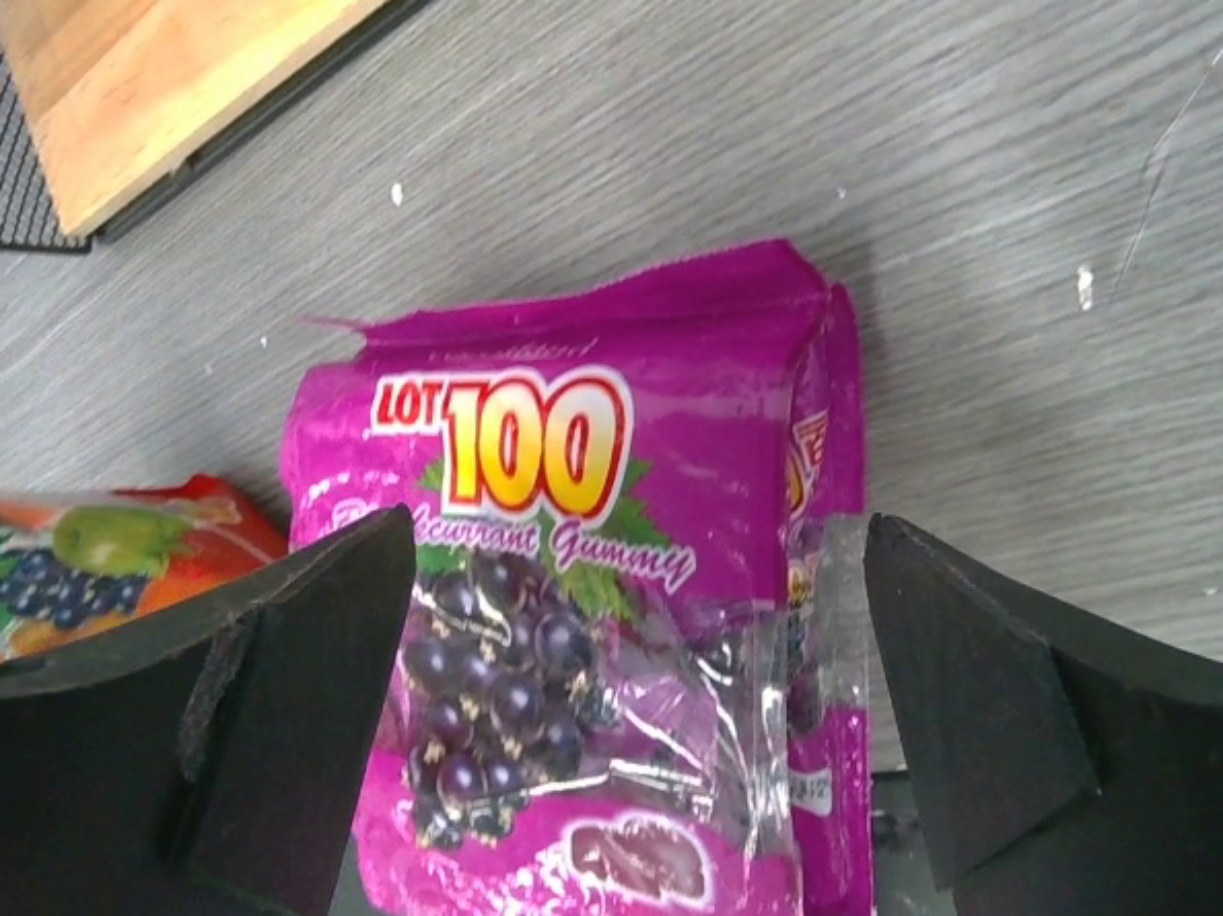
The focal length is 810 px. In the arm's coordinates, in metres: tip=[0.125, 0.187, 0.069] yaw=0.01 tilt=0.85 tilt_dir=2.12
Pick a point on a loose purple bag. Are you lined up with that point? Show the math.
Loose purple bag: pixel (587, 630)
Where the gripper would land, going straight down: (634, 540)
Gap right in the image ≈ -0.010 m
Gap up in the image ≈ -0.020 m
Image right, in the arm's axes = (cos(yaw), sin(yaw)) = (cos(0.01), sin(0.01)) = (1.000, 0.010)
Image up, in the arm's axes = (-sin(yaw), cos(yaw)) = (-0.010, 1.000)
Move = gap right × image right + gap up × image up = -0.010 × (1.000, 0.010) + (-0.020) × (-0.010, 1.000) = (-0.010, -0.020) m
New position = tip + move = (0.125, 0.187) + (-0.010, -0.020) = (0.115, 0.167) m
Distance to move = √((-0.010)² + (-0.020)²) = 0.022 m
Lined up (within 0.02 m)? 0.022 ≥ 0.02, so no
